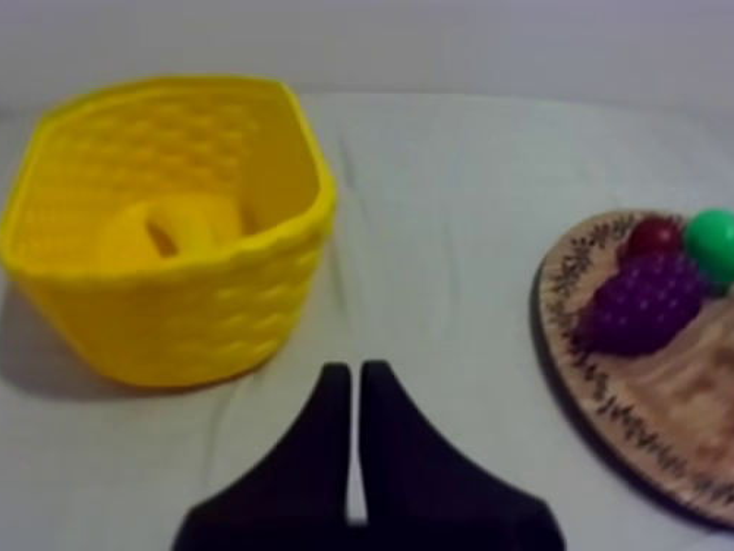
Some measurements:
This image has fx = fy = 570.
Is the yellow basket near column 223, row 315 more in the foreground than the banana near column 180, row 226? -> Yes.
